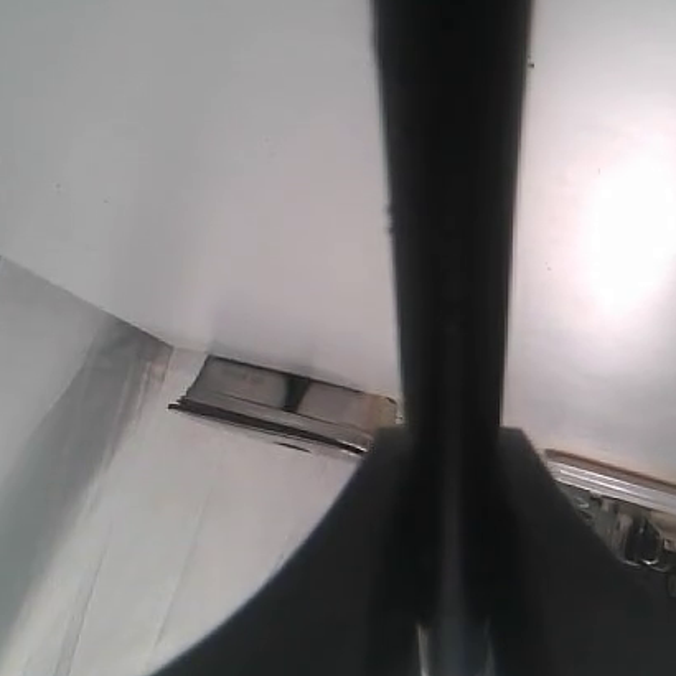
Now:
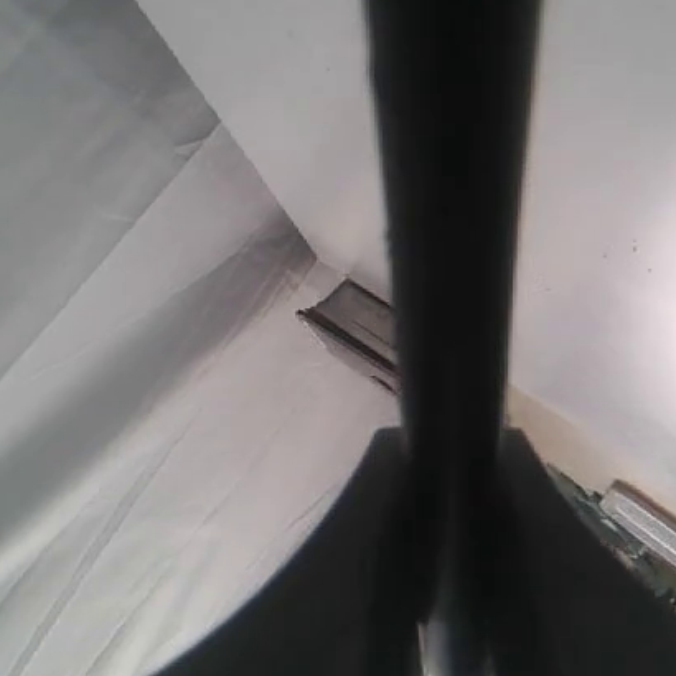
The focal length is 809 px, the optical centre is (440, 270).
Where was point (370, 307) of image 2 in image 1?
[243, 375]
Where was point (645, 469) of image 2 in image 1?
[564, 438]
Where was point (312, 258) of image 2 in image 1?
[167, 346]
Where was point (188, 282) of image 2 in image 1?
[38, 421]
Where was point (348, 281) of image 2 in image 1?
[211, 357]
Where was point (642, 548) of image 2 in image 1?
[594, 495]
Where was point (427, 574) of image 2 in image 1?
on the gripper
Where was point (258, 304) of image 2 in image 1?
[128, 409]
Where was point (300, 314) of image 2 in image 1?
[173, 407]
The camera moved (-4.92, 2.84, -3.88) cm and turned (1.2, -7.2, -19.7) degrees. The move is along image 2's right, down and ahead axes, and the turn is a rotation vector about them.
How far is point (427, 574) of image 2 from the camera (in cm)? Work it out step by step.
Match in image 1: it moves with the camera, so can't triangulate
Depth ~ 10.8 cm
